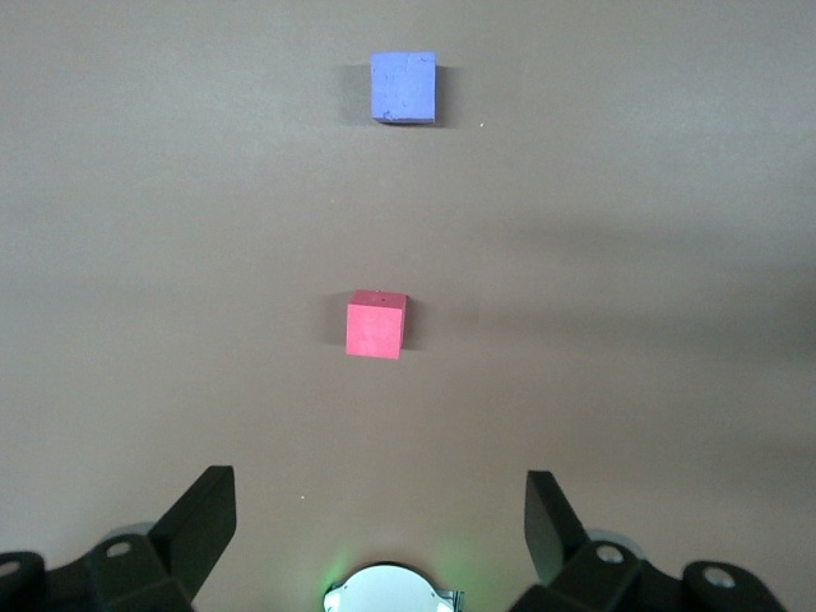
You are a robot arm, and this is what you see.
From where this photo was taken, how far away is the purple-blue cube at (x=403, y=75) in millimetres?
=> 466
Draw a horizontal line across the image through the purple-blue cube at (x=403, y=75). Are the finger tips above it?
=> no
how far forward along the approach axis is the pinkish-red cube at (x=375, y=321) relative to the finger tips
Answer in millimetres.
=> 377
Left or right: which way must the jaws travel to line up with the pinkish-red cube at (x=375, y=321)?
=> left
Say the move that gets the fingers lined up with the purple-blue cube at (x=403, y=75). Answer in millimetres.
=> right: 2 / up: 258
